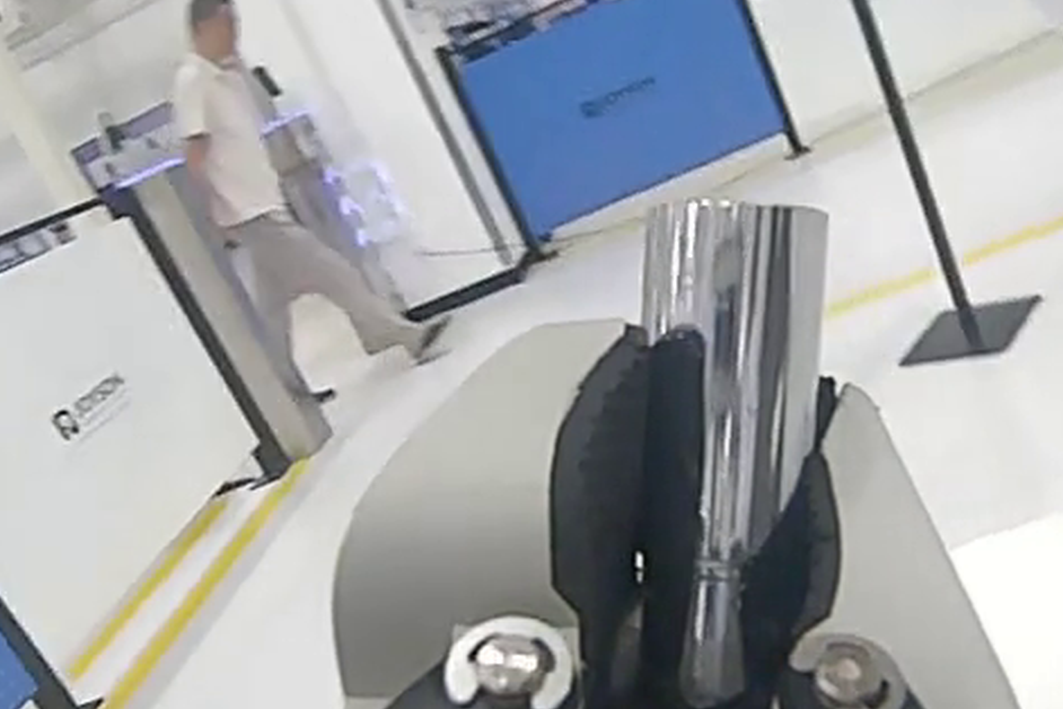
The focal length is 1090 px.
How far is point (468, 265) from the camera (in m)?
5.35
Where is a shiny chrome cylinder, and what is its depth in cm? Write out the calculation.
Location: (730, 274)
Edges: (716, 704), (738, 201)
Size in pixels = sqrt((738 - 716)**2 + (704 - 201)**2) = 503 px
Actual size ~ 4.9 cm
Distance from the camera = focal length * actual size / size in pixels = 1090 * 4.9 / 503 = 10.6 cm
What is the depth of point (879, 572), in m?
0.10
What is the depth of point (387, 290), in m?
5.38
